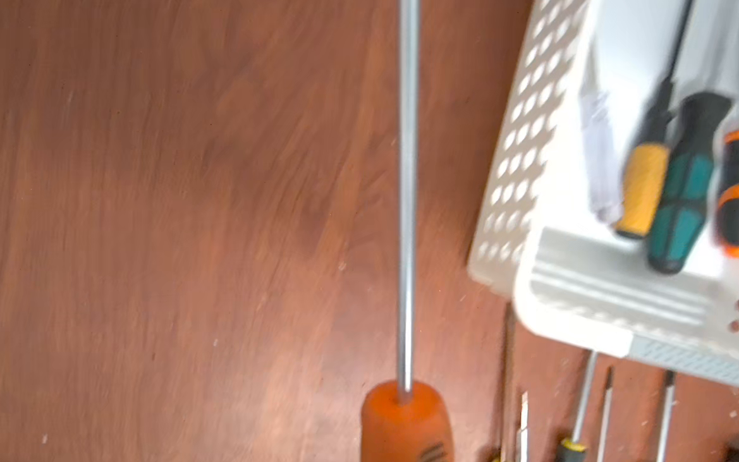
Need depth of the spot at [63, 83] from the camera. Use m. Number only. 0.237
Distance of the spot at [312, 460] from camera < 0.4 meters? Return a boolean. true
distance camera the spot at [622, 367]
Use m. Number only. 0.283
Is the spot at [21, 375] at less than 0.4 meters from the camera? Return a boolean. true
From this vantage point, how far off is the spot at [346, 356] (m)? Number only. 0.258
